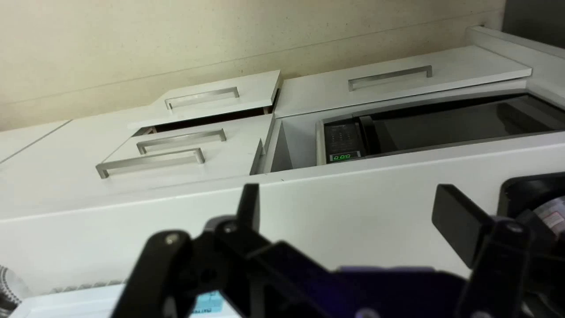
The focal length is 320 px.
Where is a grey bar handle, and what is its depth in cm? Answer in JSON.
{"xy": [422, 69], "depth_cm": 98.3}
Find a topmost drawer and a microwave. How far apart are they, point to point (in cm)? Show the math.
Topmost drawer: pixel (244, 93), depth ≈ 107.3 cm
Microwave: pixel (373, 133), depth ≈ 77.1 cm
Gap in the image plane ≈ 37.9 cm
Depth gap = 107.3 − 77.1 = 30.2 cm
Total distance = √(gap in the image plane² + depth gap²) = √(37.9² + 30.2²) = 48.5 cm
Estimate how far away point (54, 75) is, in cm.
150.7
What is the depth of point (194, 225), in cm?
61.0
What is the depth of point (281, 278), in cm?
8.4
